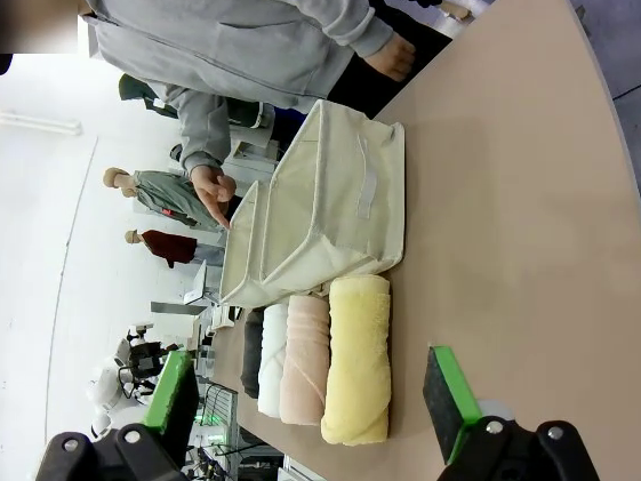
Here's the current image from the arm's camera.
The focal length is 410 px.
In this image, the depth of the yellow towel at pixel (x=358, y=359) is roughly 0.49 m.
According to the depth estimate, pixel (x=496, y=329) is 0.36 m from the camera.
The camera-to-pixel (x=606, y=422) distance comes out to 0.23 m.
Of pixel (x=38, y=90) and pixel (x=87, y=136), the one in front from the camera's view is pixel (x=38, y=90).
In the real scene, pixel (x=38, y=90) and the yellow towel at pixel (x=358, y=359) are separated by 5.53 m, point to point.
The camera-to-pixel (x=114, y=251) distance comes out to 4.66 m.
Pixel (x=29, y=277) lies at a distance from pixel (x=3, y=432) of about 1.85 m.
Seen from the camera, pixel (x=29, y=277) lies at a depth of 4.04 m.
